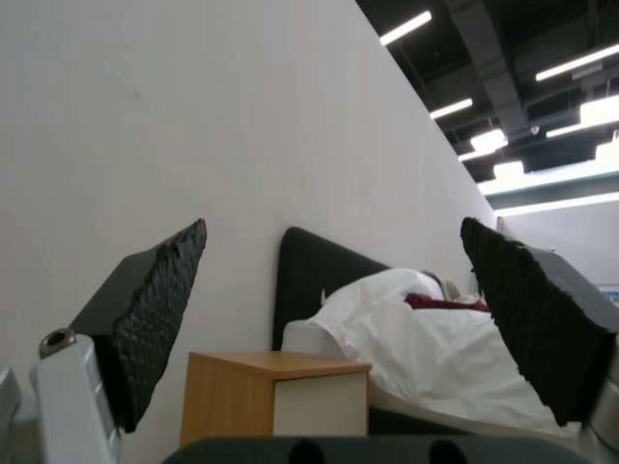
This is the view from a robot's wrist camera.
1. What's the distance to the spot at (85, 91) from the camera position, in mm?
Maybe 859 millimetres.
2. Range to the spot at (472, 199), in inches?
I'd say 143.6 inches.
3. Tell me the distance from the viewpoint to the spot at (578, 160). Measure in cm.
About 521.2 centimetres.
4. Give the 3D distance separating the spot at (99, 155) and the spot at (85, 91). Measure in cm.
Around 13.5 centimetres, point to point.
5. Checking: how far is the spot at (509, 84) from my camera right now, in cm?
Roughly 424.6 centimetres from the viewpoint.
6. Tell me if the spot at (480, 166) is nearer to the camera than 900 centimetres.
Yep.
